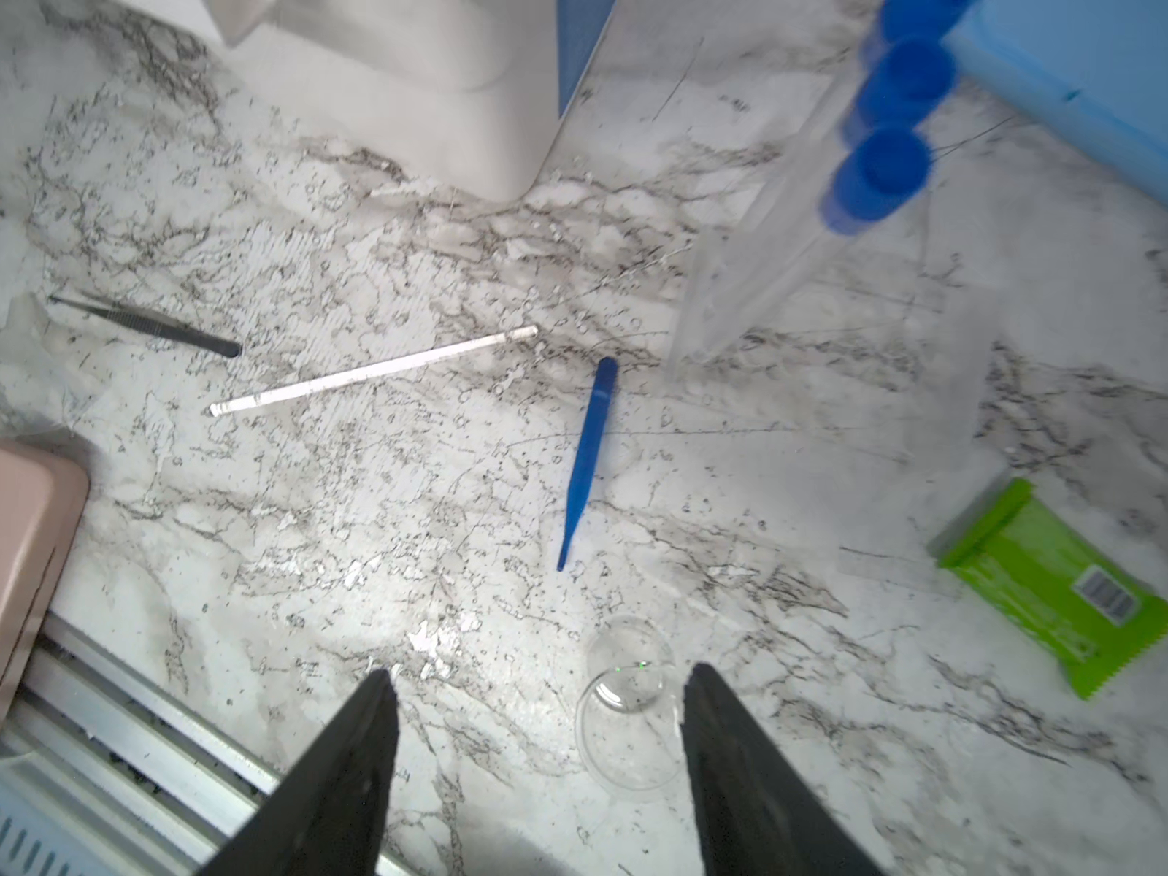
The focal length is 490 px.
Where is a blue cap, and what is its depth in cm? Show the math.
Pixel: (881, 174)
Endpoints: (848, 156), (898, 206)
Span in the image = sqrt((898 - 848)**2 + (206 - 156)**2) = 71 px
Physical span ~ 1.4 cm
Distance from the camera = focal length * physical span / span in the image = 490 * 1.4 / 71 = 9.7 cm
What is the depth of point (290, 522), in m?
0.279
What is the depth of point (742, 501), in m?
0.252
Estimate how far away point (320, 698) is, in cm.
26.8
